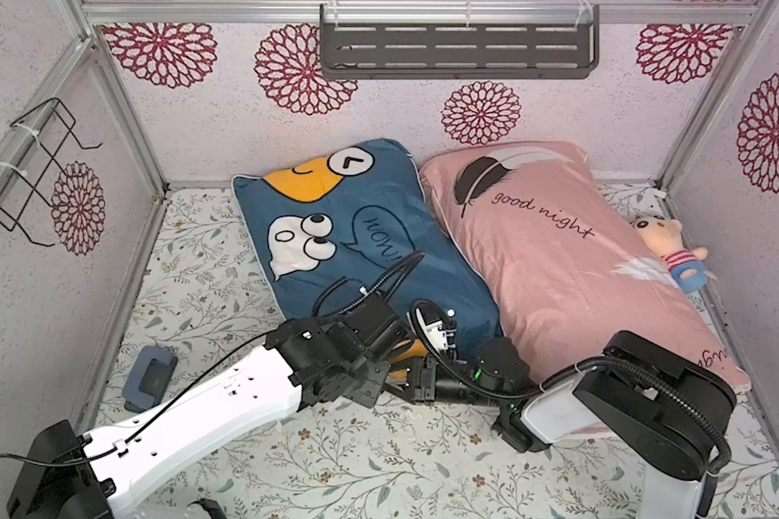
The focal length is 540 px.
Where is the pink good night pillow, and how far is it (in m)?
(565, 271), 0.912 m
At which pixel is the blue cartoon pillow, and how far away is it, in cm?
(323, 232), 106.7 cm
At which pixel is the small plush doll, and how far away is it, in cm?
(687, 269), 98.1 cm
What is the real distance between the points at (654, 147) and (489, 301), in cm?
58.4
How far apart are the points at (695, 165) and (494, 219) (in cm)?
54.9
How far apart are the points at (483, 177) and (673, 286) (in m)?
0.392
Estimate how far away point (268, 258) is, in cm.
103.5
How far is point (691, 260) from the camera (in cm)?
102.2
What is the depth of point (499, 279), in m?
0.944
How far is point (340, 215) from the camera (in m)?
1.069
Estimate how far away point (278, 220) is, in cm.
106.3
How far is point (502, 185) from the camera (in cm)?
104.6
